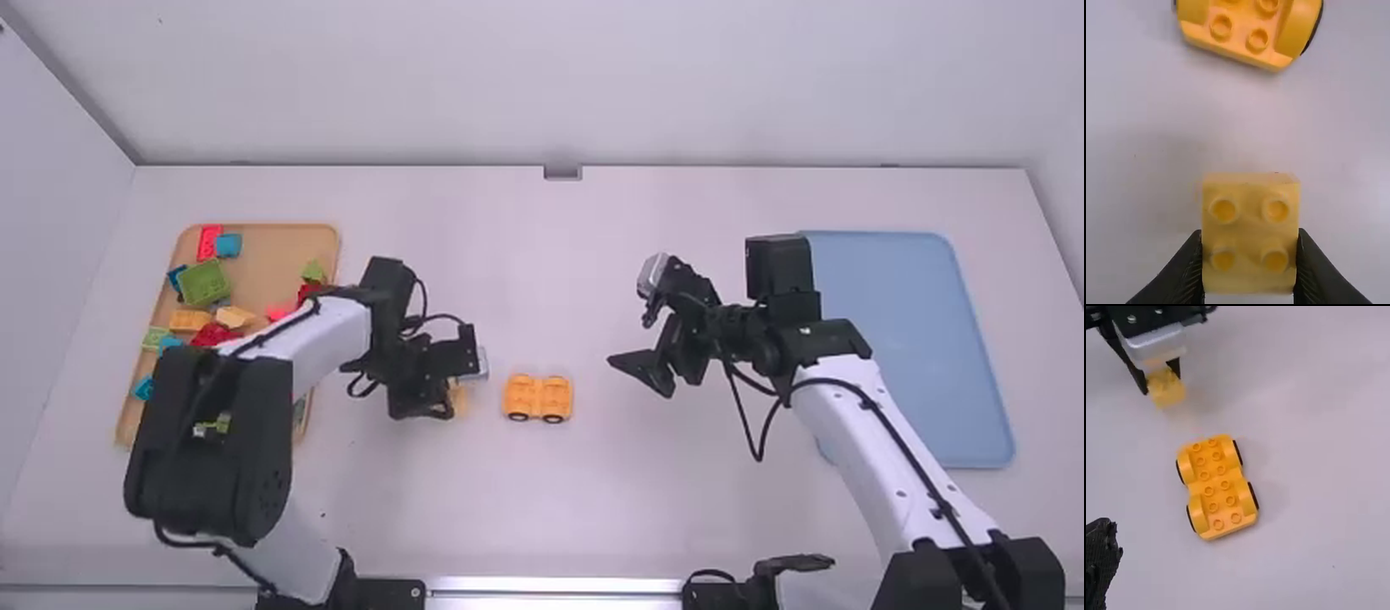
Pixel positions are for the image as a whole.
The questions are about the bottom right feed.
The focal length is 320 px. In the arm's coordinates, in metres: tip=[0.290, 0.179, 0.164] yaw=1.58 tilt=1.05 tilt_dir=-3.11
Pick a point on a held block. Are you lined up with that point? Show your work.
Held block: pixel (1166, 388)
Where the gripper would land if lowered vertically: (1282, 598)
Gap right in the picture ~ -0.109 m
Gap up in the picture ~ 0.179 m
Picture right, in the arm's axes = (cos(yaw), sin(yaw)) = (cos(1.58), sin(1.58)) = (-0.009, 1.000)
Picture up, in the arm's axes = (-sin(yaw), cos(yaw)) = (-1.000, -0.009)
Move = gap right * picture right + gap up * picture up = -0.109 * (-0.009, 1.000) + 0.179 * (-1.000, -0.009) = (-0.178, -0.111) m
New position = tip + move = (0.290, 0.179) + (-0.178, -0.111) = (0.112, 0.068) m
Length of the move = sqrt((-0.178)**2 + (-0.111)**2) = 0.210 m
Lined up (within 0.02 m)? 0.210 >= 0.02, so no
